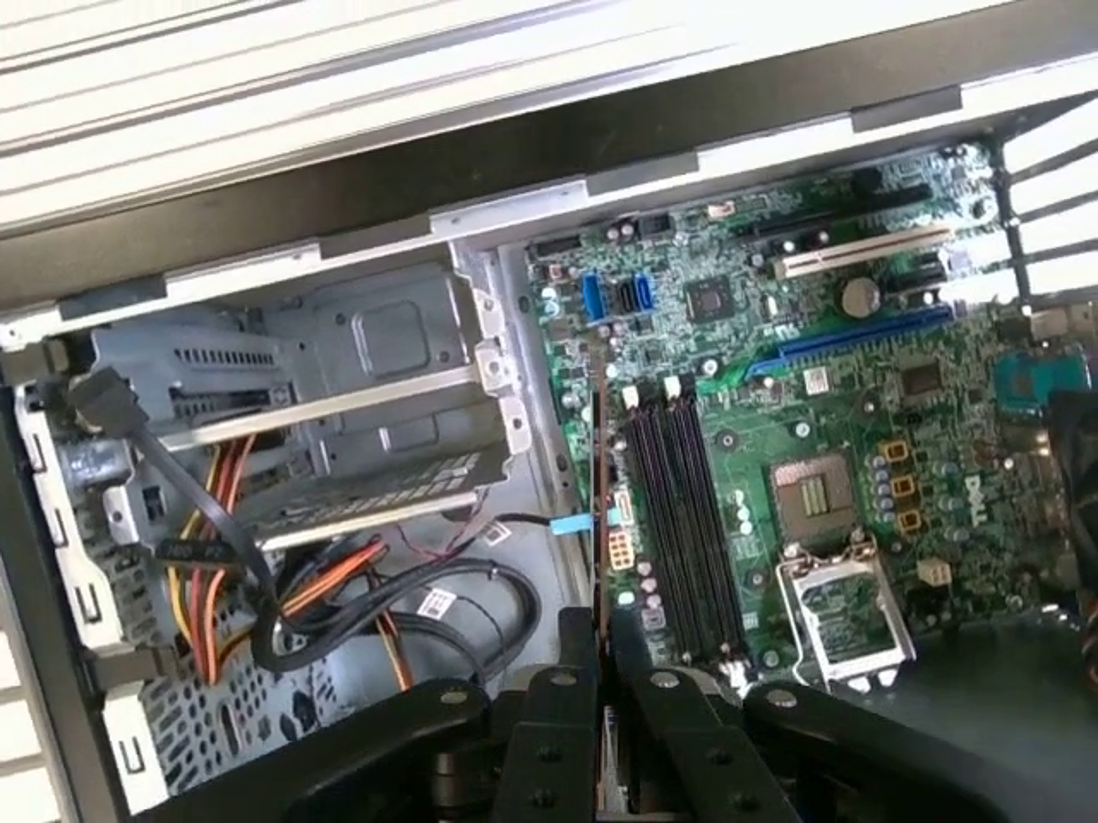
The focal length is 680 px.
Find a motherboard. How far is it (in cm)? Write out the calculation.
Pixel: (802, 369)
Edges: (776, 184), (888, 679)
Apparent span = √((888 - 776)² + (679 - 184)²) = 508 px
True span ≈ 25.3 cm
Depth = focal length × true span / apparent span = 680 × 25.3 / 508 = 33.9 cm
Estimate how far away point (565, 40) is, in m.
0.340
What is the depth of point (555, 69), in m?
0.341
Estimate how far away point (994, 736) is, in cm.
28.0
